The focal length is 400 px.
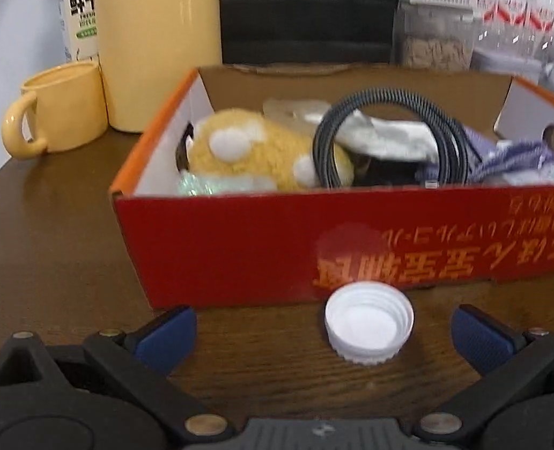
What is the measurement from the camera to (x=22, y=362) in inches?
3.17

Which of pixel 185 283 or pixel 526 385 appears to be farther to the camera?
pixel 185 283

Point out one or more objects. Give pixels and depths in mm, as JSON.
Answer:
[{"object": "bench", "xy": [32, 259], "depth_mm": 242}, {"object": "white cap", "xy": [369, 330], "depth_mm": 171}, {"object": "red box", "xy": [231, 248], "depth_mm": 177}]

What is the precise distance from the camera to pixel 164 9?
13.20 inches

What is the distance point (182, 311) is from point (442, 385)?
116mm

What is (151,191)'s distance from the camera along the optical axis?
196 millimetres

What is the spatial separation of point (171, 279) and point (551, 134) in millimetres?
331

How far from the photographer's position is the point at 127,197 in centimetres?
16.2

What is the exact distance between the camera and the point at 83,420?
0.059 m

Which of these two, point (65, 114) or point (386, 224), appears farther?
point (65, 114)

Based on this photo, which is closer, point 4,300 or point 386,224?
point 386,224

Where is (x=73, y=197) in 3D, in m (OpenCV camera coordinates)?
(-0.172, -0.021, 0.305)

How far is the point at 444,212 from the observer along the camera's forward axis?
0.167 meters

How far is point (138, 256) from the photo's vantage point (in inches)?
7.11

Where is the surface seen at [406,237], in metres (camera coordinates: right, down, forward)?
(0.059, 0.006, 0.176)

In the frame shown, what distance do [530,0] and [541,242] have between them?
0.566 m

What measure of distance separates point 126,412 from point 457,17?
543 mm

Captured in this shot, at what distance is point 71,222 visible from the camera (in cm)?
27.6
